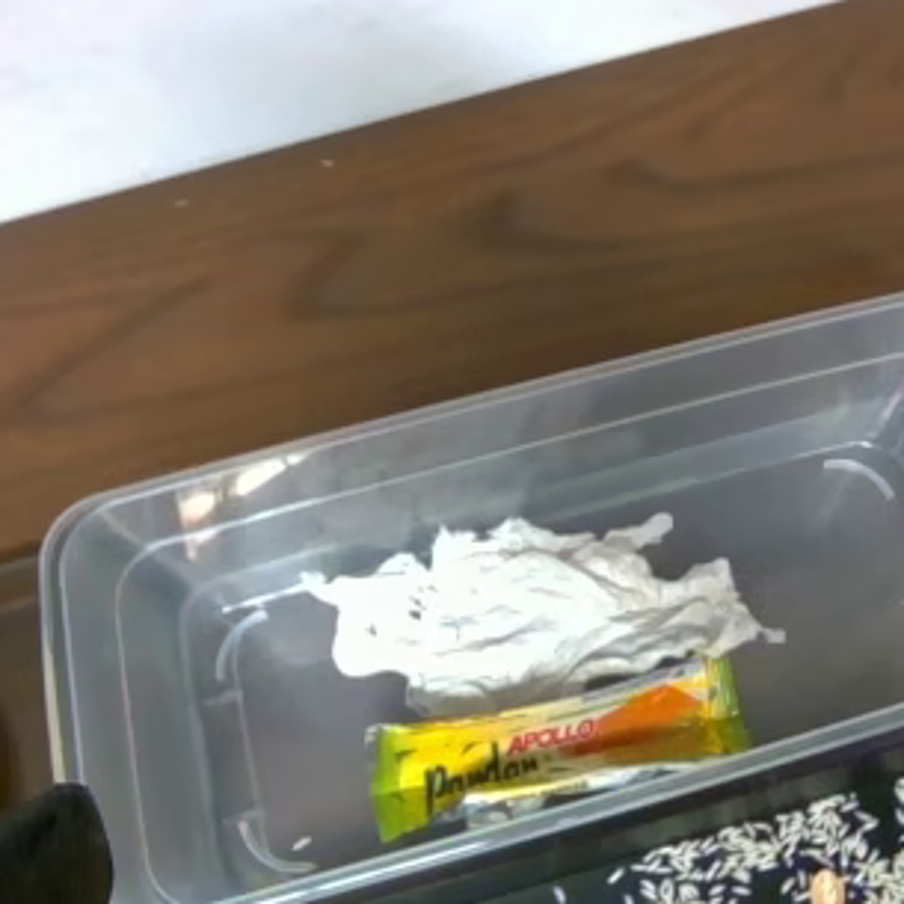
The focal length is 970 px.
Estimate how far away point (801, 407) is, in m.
0.373
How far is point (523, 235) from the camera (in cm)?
46.2
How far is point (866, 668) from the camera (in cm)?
37.8
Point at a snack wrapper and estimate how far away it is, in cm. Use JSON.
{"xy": [469, 766], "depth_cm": 33.7}
